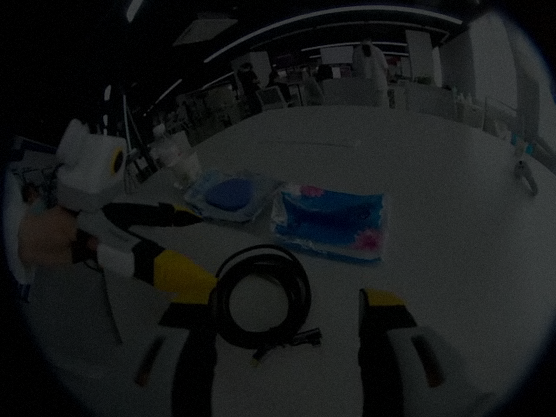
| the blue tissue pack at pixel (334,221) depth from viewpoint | 20.8 cm |
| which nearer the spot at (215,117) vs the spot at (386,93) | The spot at (386,93) |
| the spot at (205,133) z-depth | 461.6 cm |
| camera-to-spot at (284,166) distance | 37.8 cm |
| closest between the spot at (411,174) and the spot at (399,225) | The spot at (399,225) |
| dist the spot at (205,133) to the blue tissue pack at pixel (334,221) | 551.1 cm |
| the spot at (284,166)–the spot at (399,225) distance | 25.9 cm |
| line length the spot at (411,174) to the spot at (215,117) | 532.7 cm |
